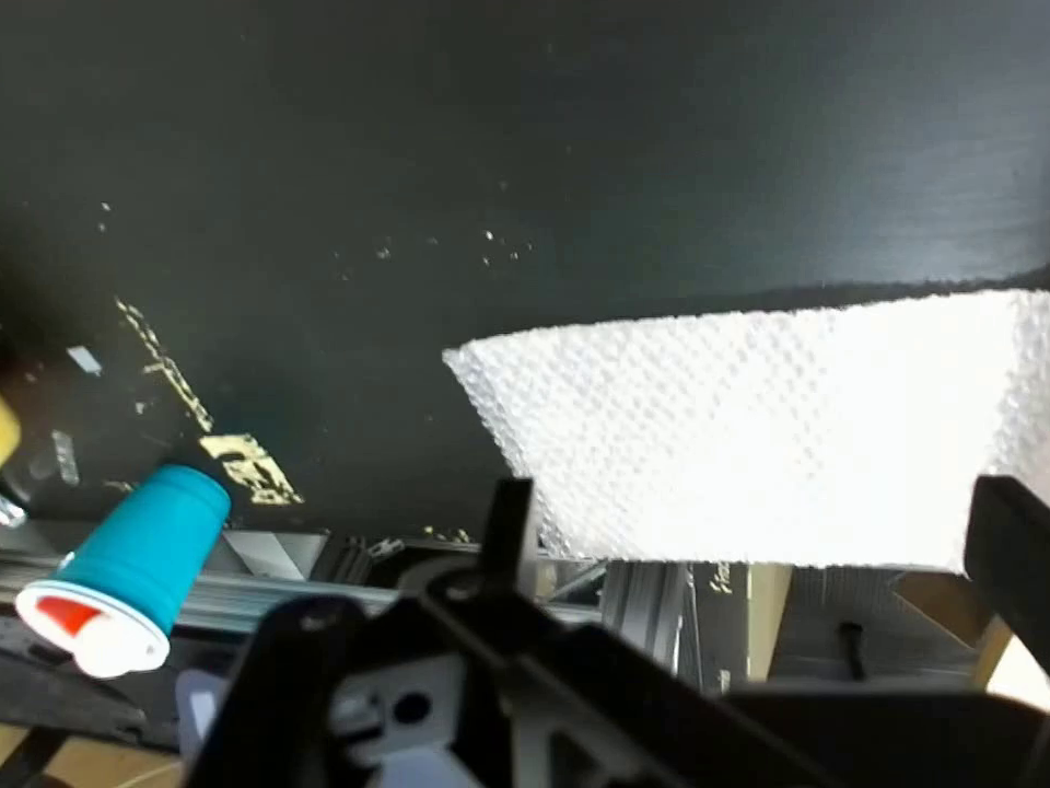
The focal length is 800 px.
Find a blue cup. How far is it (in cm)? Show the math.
Pixel: (141, 558)
Opposite edges: (98, 526), (178, 617)
Size in pixels = sqrt((178 - 98)^2 + (617 - 526)^2) = 121 px
Actual size ≈ 8.6 cm
Depth = focal length * actual size / size in pixels = 800 * 8.6 / 121 = 56.9 cm
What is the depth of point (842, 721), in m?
0.09
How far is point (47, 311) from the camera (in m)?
0.52
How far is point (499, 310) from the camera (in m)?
0.44
